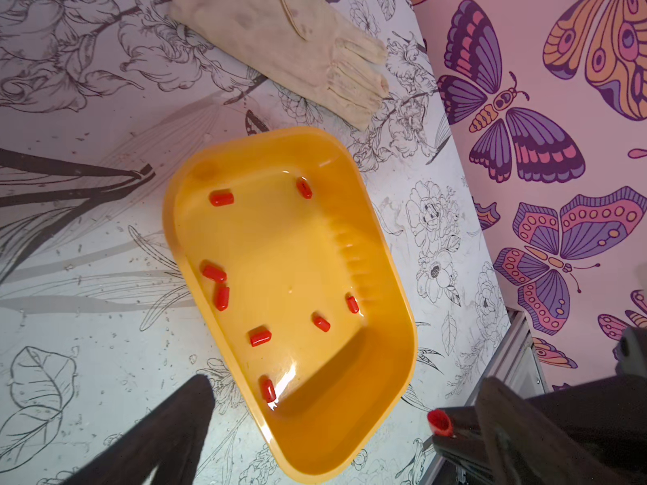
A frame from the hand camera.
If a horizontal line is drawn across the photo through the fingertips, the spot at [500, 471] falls below it.
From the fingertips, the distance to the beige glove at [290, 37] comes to 0.336 m.
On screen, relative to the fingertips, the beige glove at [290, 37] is higher.
